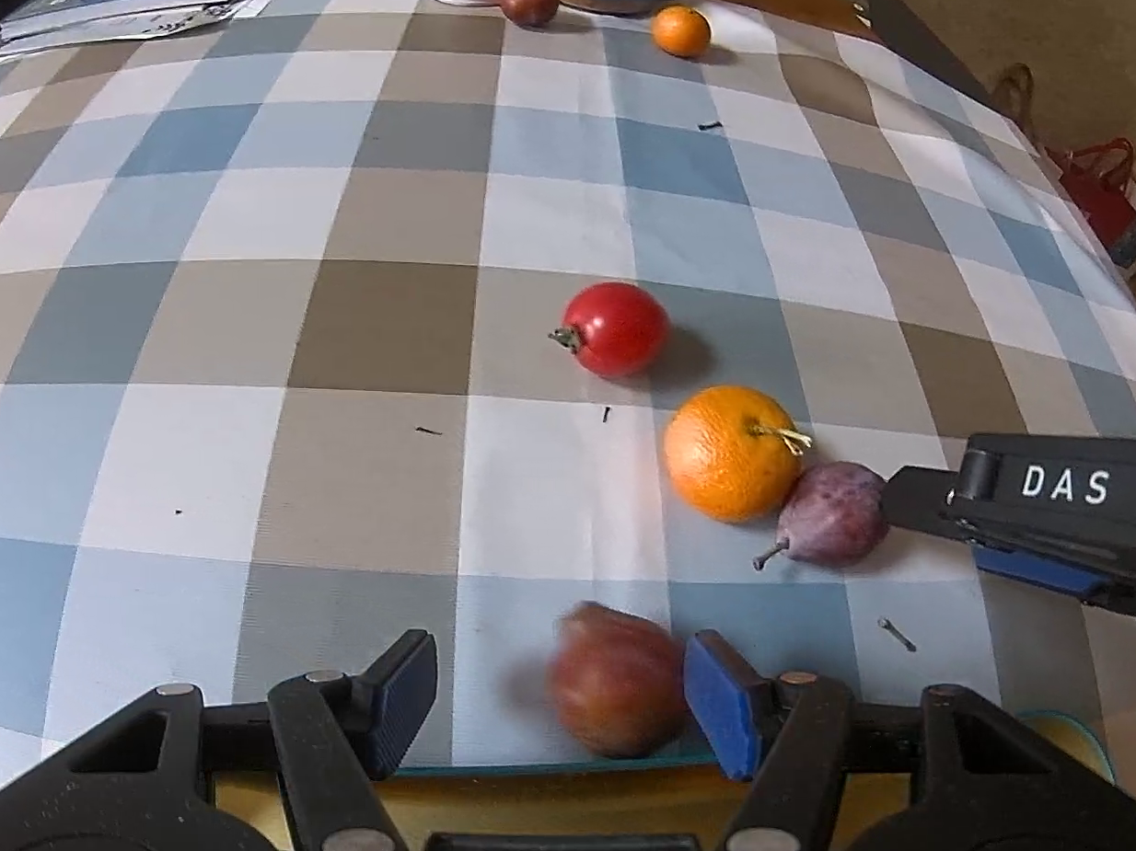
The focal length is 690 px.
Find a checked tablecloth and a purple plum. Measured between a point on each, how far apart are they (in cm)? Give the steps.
Checked tablecloth: at (191, 364), depth ≈ 21.8 cm
Purple plum: at (833, 513), depth ≈ 19.5 cm
Difference in the image plane ≈ 22.0 cm
Depth difference = 21.8 - 19.5 = 2.3 cm
Straight-line distance = √(difference in the image plane² + depth difference²) = √(22.0² + 2.3²) = 22.1 cm
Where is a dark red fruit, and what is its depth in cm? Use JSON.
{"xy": [527, 1], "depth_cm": 35.1}
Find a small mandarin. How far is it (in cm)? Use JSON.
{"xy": [681, 30], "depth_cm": 36.1}
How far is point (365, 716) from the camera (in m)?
0.10
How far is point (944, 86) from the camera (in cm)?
45.0
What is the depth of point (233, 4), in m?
0.36
